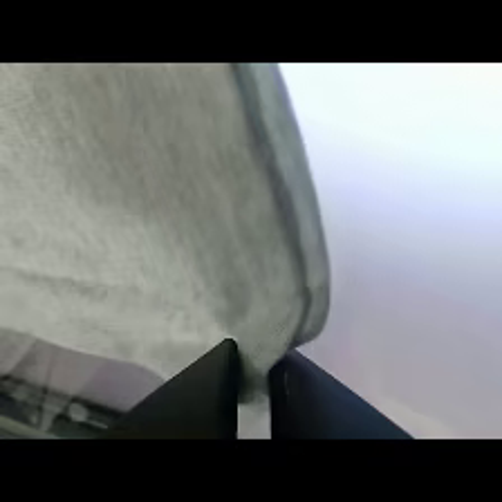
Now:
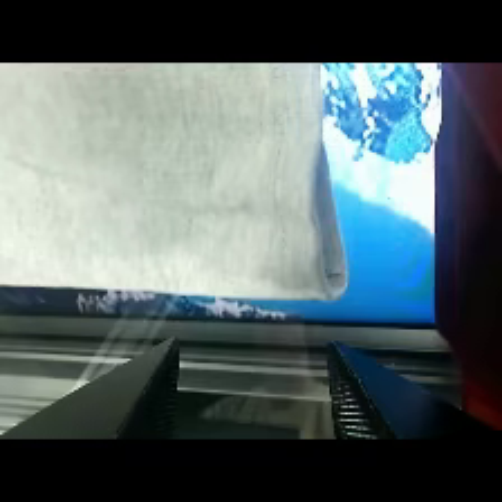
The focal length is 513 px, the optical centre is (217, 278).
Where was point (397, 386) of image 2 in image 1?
on the gripper
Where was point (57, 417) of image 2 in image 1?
on the gripper
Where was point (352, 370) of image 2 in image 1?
on the gripper
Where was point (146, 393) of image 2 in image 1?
on the gripper
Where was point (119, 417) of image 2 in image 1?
on the gripper
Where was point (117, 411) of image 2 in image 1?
on the gripper
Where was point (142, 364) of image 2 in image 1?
on the gripper
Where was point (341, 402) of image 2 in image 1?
on the gripper
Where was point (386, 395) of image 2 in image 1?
on the gripper
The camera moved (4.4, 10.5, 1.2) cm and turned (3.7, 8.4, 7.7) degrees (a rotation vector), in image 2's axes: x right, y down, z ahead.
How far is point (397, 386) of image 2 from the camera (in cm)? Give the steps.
In image 1: it moves with the camera, so can't triangulate
Estimated depth ≈ 12.8 cm
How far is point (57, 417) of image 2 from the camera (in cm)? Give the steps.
In image 1: it moves with the camera, so can't triangulate
Estimated depth ≈ 10.8 cm
